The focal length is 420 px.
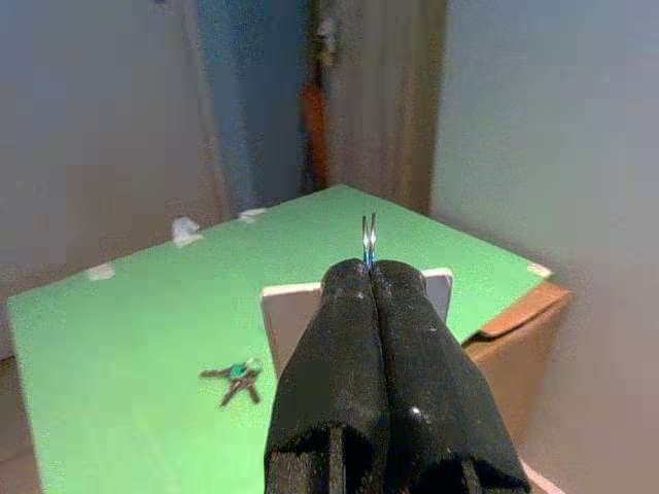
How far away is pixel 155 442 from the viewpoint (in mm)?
357

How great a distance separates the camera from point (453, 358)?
0.064 meters

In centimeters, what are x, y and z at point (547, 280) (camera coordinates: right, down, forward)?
(28.3, 4.5, 55.9)

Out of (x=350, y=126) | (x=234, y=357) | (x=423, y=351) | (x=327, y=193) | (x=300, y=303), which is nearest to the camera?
(x=423, y=351)

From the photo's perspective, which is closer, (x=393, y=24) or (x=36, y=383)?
(x=36, y=383)

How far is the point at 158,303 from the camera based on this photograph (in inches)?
21.14

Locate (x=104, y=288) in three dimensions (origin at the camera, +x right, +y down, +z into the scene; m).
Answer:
(-0.315, 0.057, 0.572)

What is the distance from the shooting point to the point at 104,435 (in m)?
0.366

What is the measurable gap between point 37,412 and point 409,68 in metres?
0.816

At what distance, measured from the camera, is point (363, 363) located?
62 millimetres

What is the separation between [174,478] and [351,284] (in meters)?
0.327

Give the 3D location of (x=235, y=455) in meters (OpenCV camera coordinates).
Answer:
(-0.081, 0.171, 0.342)

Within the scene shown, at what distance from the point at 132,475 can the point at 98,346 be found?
0.188 metres

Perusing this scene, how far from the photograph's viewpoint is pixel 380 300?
0.081 metres

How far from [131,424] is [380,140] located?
78.4cm

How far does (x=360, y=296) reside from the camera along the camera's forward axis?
0.079m

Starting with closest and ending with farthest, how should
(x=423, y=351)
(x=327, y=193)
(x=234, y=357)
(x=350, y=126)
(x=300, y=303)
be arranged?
(x=423, y=351) → (x=300, y=303) → (x=234, y=357) → (x=327, y=193) → (x=350, y=126)

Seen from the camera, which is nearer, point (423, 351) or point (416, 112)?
point (423, 351)

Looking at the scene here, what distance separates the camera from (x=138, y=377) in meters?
0.424

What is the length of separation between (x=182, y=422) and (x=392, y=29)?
0.809 metres

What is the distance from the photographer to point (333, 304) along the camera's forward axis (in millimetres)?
77

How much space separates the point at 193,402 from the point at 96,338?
0.581 feet

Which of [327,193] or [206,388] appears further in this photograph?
[327,193]
